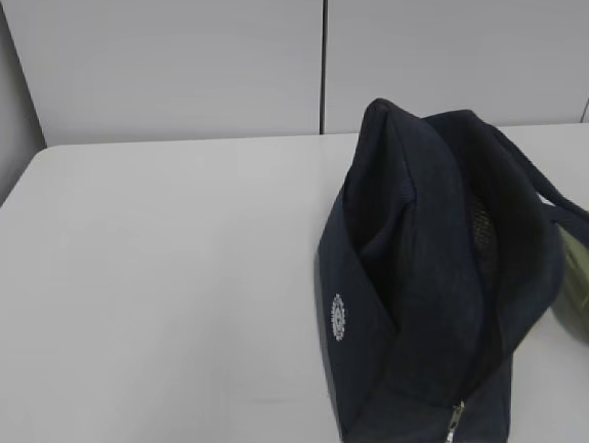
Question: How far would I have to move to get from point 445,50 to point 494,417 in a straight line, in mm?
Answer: 466 mm

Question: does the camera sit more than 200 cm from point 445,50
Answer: no

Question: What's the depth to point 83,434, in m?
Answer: 0.385 m

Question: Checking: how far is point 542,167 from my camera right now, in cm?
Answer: 62.4 cm

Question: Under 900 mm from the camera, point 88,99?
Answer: yes

